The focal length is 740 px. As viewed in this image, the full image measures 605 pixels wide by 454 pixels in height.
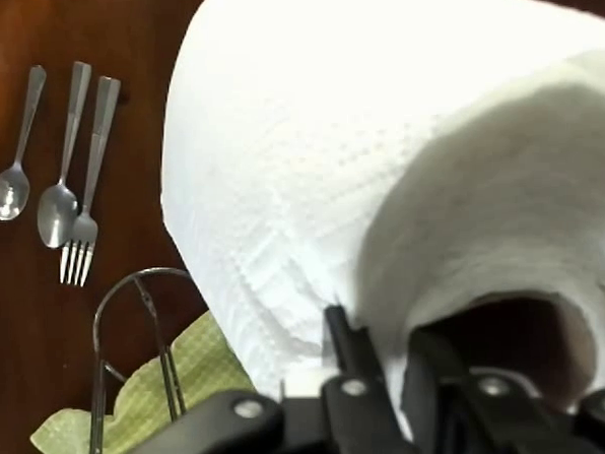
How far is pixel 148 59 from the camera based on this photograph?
65.7cm

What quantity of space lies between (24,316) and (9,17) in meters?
0.26

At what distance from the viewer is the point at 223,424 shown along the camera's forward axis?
11.7 centimetres

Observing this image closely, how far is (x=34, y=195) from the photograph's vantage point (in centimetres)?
64.9

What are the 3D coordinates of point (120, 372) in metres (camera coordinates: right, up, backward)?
(-0.177, -0.140, -0.701)

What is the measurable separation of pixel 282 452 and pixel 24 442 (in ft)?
2.15

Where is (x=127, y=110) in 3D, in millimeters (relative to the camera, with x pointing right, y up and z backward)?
(-156, 103, -659)

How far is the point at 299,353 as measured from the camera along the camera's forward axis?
0.522ft

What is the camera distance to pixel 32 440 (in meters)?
0.69

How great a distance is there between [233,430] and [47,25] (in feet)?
1.93

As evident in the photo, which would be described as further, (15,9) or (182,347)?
(182,347)

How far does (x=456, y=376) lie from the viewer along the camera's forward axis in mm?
140

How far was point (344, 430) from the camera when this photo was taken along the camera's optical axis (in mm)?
109

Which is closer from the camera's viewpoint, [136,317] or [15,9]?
[15,9]

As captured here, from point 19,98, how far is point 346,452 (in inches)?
23.73

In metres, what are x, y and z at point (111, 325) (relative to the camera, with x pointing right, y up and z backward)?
(-0.182, -0.093, -0.690)

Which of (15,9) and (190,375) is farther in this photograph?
(190,375)

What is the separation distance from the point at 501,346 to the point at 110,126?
53.0 cm

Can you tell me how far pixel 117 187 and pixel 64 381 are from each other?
0.19 metres

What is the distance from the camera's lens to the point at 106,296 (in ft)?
2.24

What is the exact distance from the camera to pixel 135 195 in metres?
0.67
